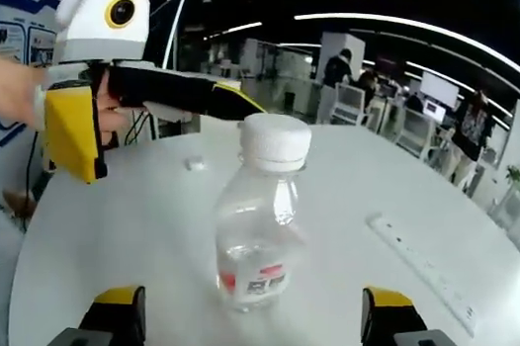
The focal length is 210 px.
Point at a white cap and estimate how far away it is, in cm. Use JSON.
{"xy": [274, 139], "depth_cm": 8.4}
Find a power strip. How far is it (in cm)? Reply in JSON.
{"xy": [385, 227], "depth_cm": 30.0}
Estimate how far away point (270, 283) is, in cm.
12.2
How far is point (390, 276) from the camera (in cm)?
22.2
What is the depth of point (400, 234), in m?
0.29
